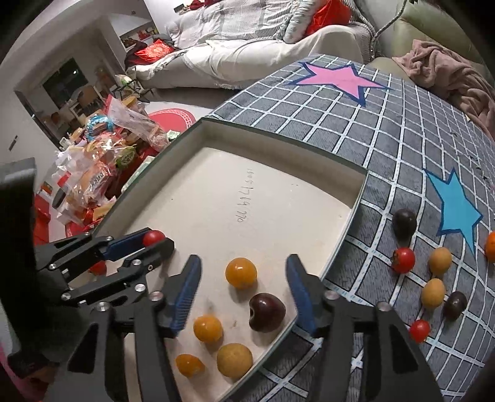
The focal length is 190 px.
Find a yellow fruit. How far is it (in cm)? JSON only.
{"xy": [240, 273], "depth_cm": 12.9}
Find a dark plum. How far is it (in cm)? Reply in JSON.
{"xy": [404, 222], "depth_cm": 11.9}
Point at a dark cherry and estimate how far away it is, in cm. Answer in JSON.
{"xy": [266, 312], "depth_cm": 11.1}
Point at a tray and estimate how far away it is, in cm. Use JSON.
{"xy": [216, 221], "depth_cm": 18.0}
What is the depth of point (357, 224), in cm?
14.8
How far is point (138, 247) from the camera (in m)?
0.16
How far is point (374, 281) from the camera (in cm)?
12.0
